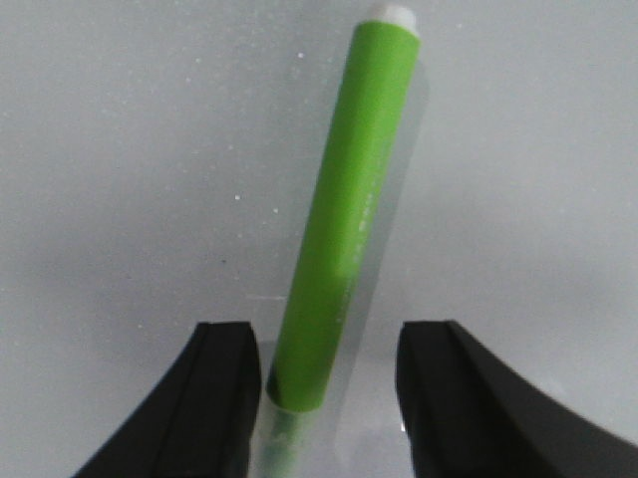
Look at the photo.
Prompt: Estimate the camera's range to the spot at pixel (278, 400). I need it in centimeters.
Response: 11.9 centimeters

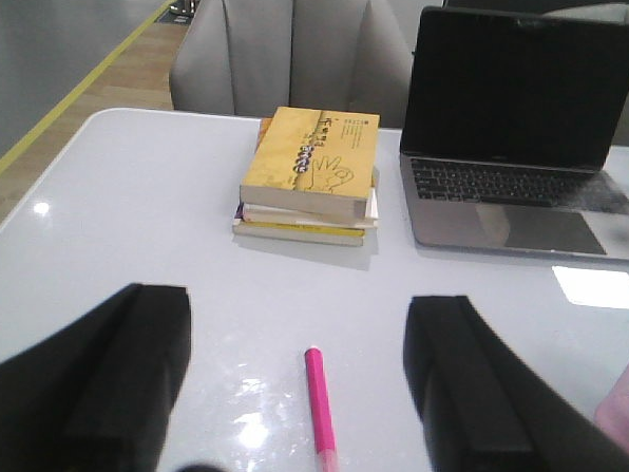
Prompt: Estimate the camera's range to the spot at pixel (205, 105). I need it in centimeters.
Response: 99.5 centimeters

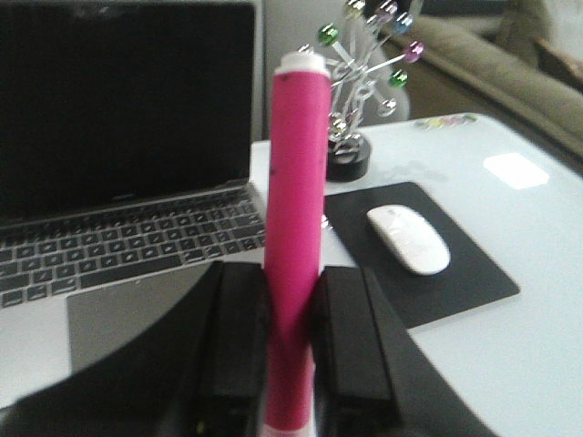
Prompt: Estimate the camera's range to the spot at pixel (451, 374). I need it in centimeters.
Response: 40.2 centimeters

